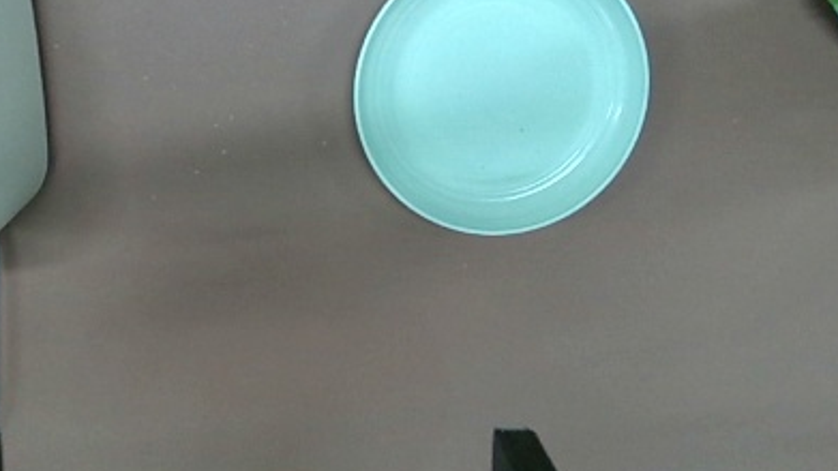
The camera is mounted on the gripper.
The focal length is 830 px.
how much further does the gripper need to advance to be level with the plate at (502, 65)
41.2 cm.
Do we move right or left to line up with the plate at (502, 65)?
Right.
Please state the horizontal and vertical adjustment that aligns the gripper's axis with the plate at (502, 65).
Right by 14.6 cm / up by 7.3 cm.
